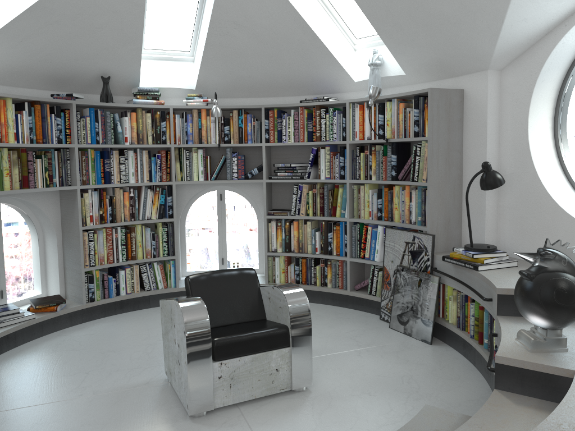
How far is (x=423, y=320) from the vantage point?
4059mm

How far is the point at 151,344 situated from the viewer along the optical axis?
13.4ft

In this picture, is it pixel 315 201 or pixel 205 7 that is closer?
pixel 205 7

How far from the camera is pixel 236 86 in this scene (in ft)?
17.4

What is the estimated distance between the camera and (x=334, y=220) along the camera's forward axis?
4.97m

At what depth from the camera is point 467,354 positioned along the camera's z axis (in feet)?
12.1

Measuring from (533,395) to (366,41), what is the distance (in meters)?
3.48

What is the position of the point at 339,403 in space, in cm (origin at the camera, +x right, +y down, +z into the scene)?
(32, 125, 305)

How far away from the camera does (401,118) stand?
14.4 feet

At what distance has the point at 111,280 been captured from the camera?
483cm

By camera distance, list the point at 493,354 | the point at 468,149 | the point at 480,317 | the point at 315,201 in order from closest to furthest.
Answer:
1. the point at 493,354
2. the point at 480,317
3. the point at 468,149
4. the point at 315,201

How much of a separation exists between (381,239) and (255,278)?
1564 millimetres

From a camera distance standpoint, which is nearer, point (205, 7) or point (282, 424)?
point (282, 424)

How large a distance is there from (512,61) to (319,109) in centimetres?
183

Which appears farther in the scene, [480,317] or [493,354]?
[480,317]

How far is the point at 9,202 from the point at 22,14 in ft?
5.59

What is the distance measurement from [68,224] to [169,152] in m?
1.20

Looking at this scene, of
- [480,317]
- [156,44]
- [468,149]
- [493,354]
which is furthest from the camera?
[156,44]

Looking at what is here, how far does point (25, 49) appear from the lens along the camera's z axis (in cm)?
404

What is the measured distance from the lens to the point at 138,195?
5105 millimetres

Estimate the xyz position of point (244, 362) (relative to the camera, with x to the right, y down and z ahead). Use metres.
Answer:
(-0.26, 0.98, 3.01)

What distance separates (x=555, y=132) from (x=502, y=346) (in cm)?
201

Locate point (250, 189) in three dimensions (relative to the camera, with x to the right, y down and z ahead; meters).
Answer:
(-0.41, -0.12, 5.57)
